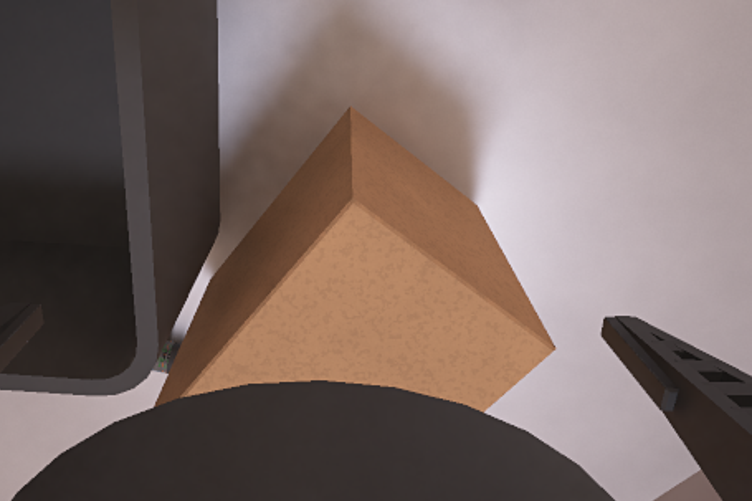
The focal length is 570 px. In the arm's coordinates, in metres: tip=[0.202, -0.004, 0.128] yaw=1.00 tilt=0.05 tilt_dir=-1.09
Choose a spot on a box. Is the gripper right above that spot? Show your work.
Box: at (364, 286)
Spot straight below the gripper: (328, 246)
Error right in the image: about 0.010 m
Error up in the image: about -0.012 m
Image right, in the arm's axes = (cos(yaw), sin(yaw)) = (cos(1.00), sin(1.00)) = (0.540, 0.841)
Image up, in the arm's axes = (-sin(yaw), cos(yaw)) = (-0.841, 0.540)
Move = error right * image right + error up * image up = 0.010 * (0.540, 0.841) + (-0.012) * (-0.841, 0.540) = (0.015, 0.002) m
Goal = tip + move = (0.202, -0.004) + (0.015, 0.002) = (0.217, -0.002) m
Length of the move = sqrt(0.015^2 + 0.002^2) = 0.015 m
Lined up (within 0.02 m)? 0.015 < 0.02, so yes
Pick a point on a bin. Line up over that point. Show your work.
Bin: at (53, 124)
Spot straight below the gripper: (328, 246)
Error right in the image: about -0.115 m
Error up in the image: about 0.003 m
Image right, in the arm's axes = (cos(yaw), sin(yaw)) = (cos(1.00), sin(1.00)) = (0.540, 0.841)
Image up, in the arm's axes = (-sin(yaw), cos(yaw)) = (-0.841, 0.540)
Move = error right * image right + error up * image up = -0.115 * (0.540, 0.841) + 0.003 * (-0.841, 0.540) = (-0.065, -0.095) m
Goal = tip + move = (0.202, -0.004) + (-0.065, -0.095) = (0.137, -0.099) m
Length of the move = sqrt((-0.065)^2 + (-0.095)^2) = 0.115 m
Lined up to begin with (within 0.02 m)? 0.115 >= 0.02, so no
